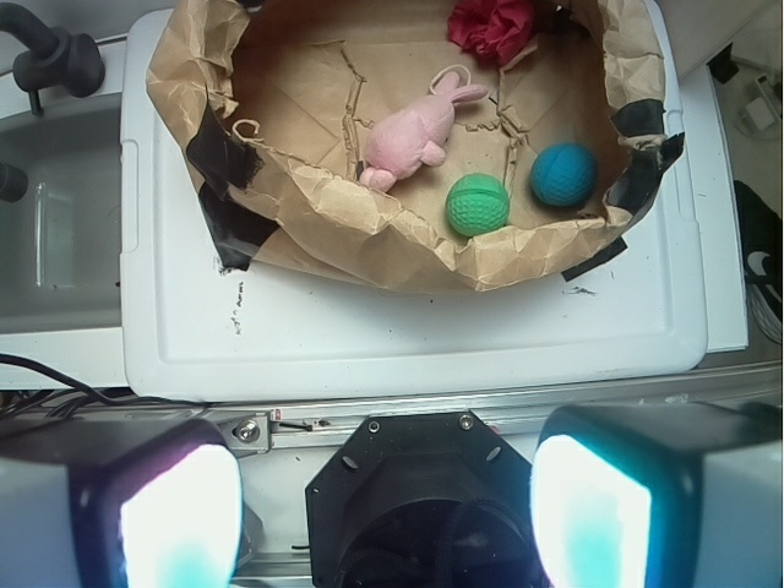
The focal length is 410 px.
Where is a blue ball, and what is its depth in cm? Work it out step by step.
Pixel: (562, 174)
Edges: (562, 142), (562, 207)
Size in pixels = 207 - 142 = 65 px
Real size: about 4.1 cm
Distance from the camera = focal length * real size / size in pixels = 410 * 4.1 / 65 = 25.9 cm
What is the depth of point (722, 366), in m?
0.274
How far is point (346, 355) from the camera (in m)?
0.280
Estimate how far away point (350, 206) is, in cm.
17.8
